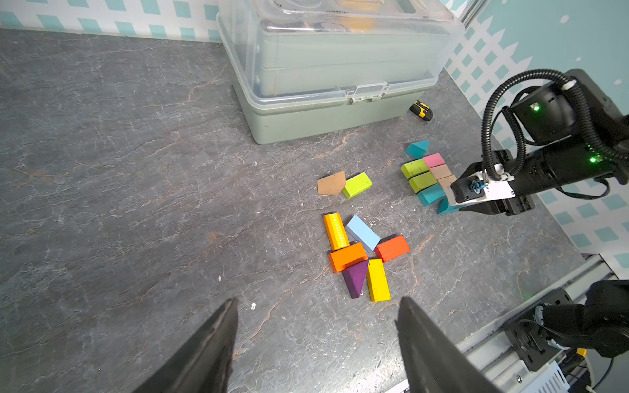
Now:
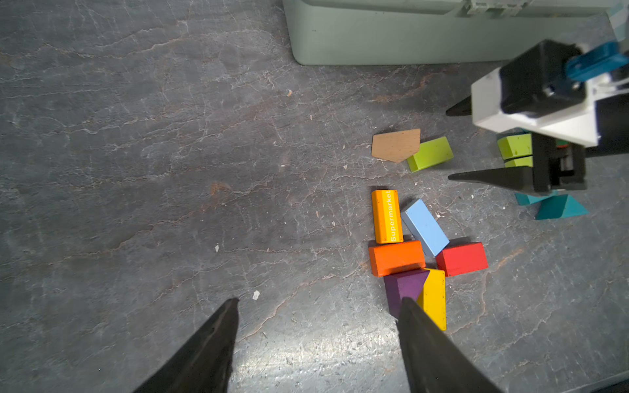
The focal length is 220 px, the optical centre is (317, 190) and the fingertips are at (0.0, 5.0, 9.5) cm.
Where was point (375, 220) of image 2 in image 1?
[328, 235]
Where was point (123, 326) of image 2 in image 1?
[156, 351]
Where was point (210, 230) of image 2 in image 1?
[213, 266]
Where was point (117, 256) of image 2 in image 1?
[146, 300]
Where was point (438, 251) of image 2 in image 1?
[374, 246]
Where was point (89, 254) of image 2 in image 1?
[125, 303]
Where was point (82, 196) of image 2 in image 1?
[115, 262]
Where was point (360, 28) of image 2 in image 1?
[294, 120]
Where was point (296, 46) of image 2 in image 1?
[255, 134]
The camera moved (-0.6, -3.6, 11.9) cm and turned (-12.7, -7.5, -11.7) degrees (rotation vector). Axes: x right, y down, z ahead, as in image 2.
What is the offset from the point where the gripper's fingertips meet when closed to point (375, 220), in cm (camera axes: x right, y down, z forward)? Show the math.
Same point in image 1: (328, 235)
Lens distortion: small
Corrected for the turn = (328, 235) rotated by (12.7, 7.5, 11.7) degrees = (352, 190)
Parallax in y = 190 - 220 = -30 px
Pixels from centre = 190 - 190 = 0 px
Depth = (focal length * move down - pixels from centre * move ahead) / parallax = (220 * (-3.6) - 0 * 11.9) / (-30) = (-792 - 0) / (-30) = -792 / (-30) = 26.4 cm
Right of the camera: about 7.0 cm
Down from the camera: about 3.4 cm
From the fingertips = (right, down, depth) - fingertips = (7.0, 3.4, 26.4) - (0.0, 5.0, 9.5) = (7.0, -1.6, 16.9) cm
Is that point where the fingertips would close? no
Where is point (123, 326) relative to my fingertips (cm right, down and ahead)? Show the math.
Same point in image 1: (156, 351)
Lens distortion: small
Corrected for the turn = (156, 351) rotated by (12.7, 7.5, 11.7) degrees = (191, 251)
Parallax in y = 251 - 326 = -75 px
Pixels from centre = 251 - 190 = 61 px
Depth = (focal length * move down - pixels from centre * move ahead) / parallax = (220 * (-3.6) - 61 * 11.9) / (-75) = (-792 - 725.9) / (-75) = -1517.9 / (-75) = 20.2 cm
Right of the camera: about -17.9 cm
Down from the camera: about 11.7 cm
From the fingertips = (right, down, depth) - fingertips = (-17.9, 11.7, 20.2) - (0.0, 5.0, 9.5) = (-17.9, 6.7, 10.7) cm
Is that point where the fingertips would close? no
